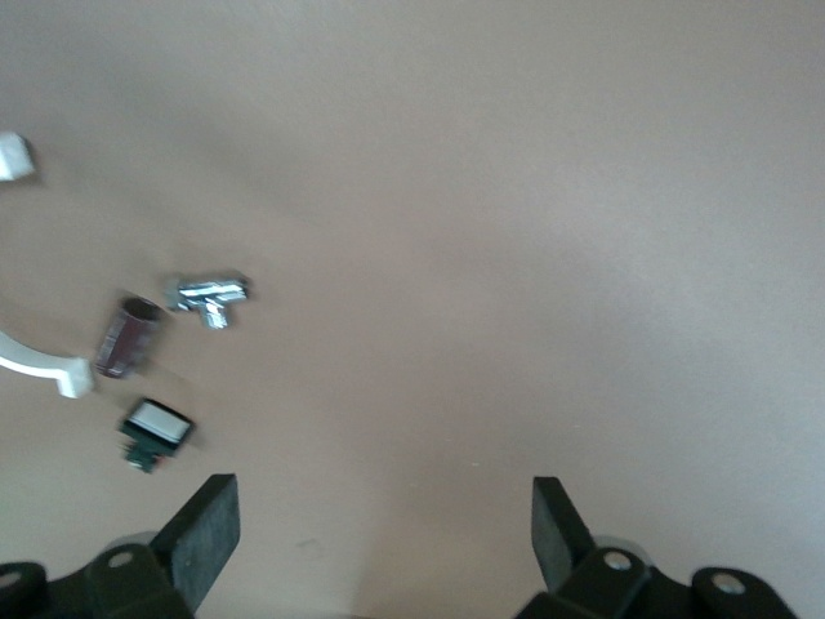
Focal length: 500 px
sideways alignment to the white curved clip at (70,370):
0.268 m to the left
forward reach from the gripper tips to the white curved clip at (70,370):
0.233 m
